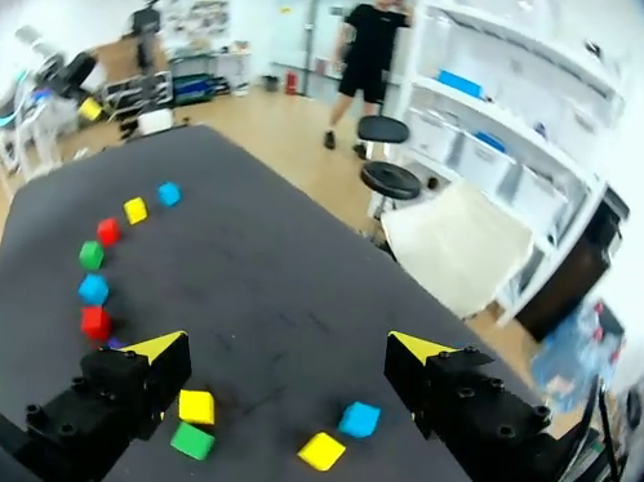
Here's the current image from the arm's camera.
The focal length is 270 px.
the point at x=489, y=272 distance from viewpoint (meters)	0.971
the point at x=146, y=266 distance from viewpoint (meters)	0.348
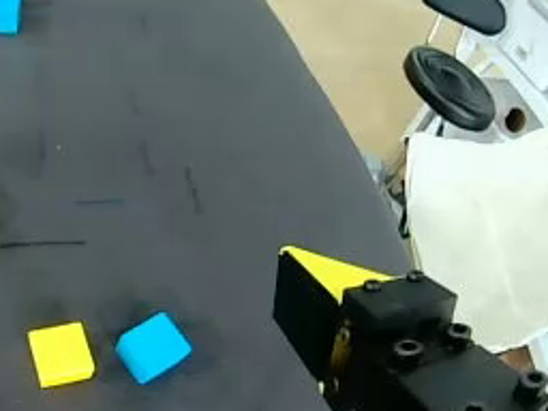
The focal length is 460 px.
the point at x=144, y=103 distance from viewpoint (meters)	0.382
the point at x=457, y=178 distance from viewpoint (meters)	1.084
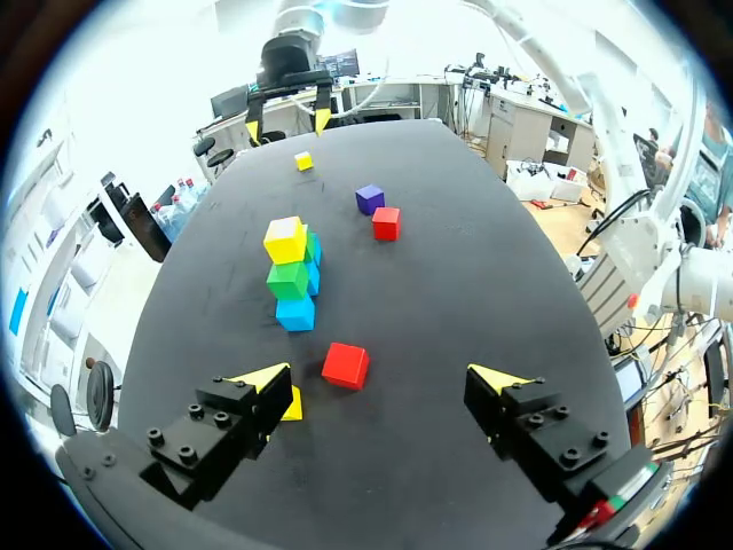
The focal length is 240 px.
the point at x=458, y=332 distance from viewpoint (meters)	0.224
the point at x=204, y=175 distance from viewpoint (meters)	2.091
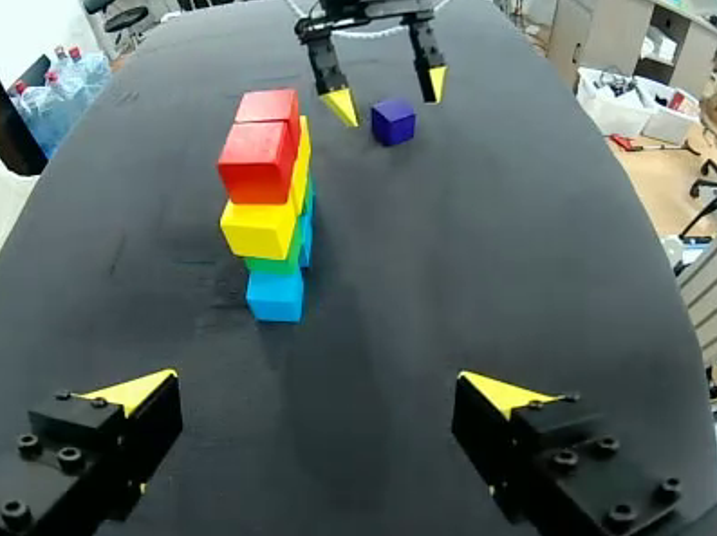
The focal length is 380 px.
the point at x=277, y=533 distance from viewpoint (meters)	0.176
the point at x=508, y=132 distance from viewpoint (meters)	0.359
